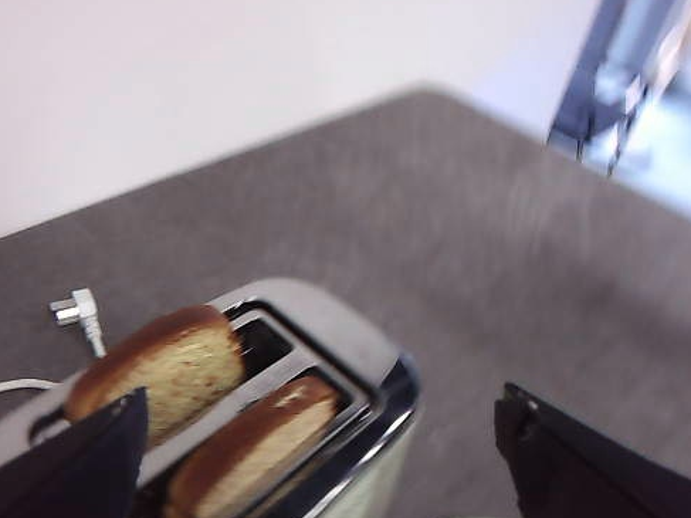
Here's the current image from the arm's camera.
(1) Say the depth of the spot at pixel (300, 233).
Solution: About 79.0 centimetres.
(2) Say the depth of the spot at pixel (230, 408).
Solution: About 36.7 centimetres.
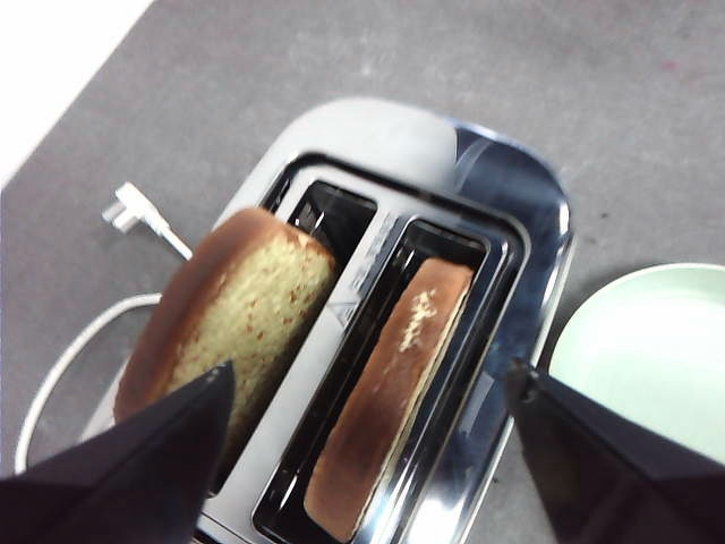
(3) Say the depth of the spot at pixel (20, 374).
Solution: About 44.2 centimetres.
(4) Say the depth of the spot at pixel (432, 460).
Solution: About 18.8 centimetres.
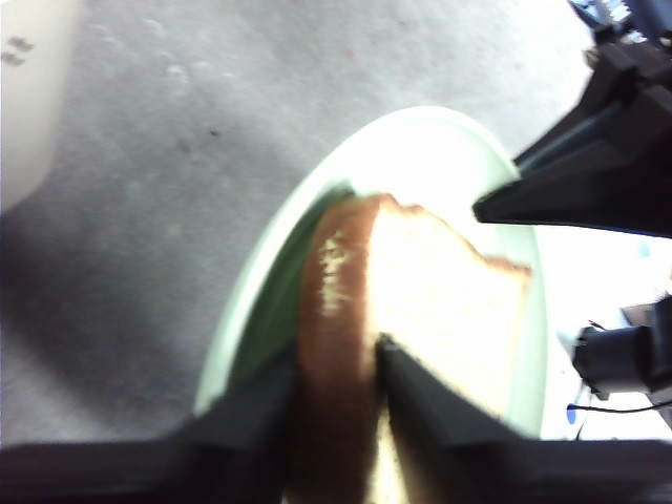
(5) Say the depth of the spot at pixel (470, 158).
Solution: About 20.0 centimetres.
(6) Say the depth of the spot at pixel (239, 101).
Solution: About 33.8 centimetres.
